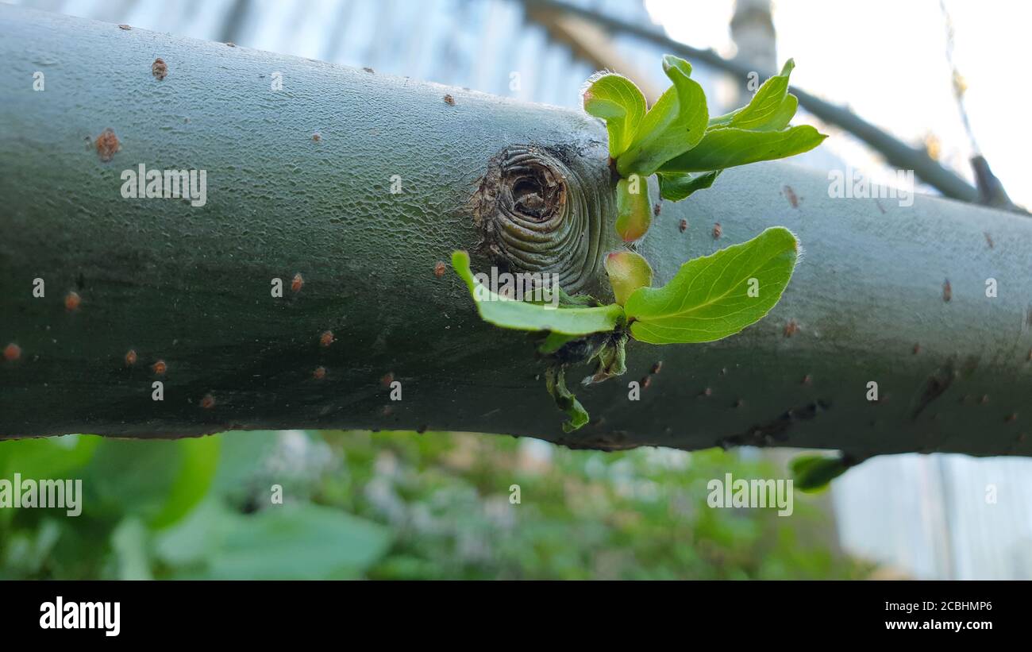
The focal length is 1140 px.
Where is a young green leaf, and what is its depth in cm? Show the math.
Location: (715, 291)
Opposite edges: (630, 332), (798, 250)
Apparent span = √((798 - 630)² + (332 - 250)²) = 187 px
Real span ≈ 2.4 cm
Distance from the camera = focal length · real span / apparent span = 1140 · 2.4 / 187 = 14.6 cm
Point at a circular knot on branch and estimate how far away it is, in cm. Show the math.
Location: (540, 216)
Opposite edges: (494, 157), (591, 279)
Apparent span = √((591 - 494)² + (279 - 157)²) = 156 px
Real span ≈ 2.2 cm
Distance from the camera = focal length · real span / apparent span = 1140 · 2.2 / 156 = 16.1 cm
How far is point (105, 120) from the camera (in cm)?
13.9
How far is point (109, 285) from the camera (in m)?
0.139
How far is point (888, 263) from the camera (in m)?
0.194
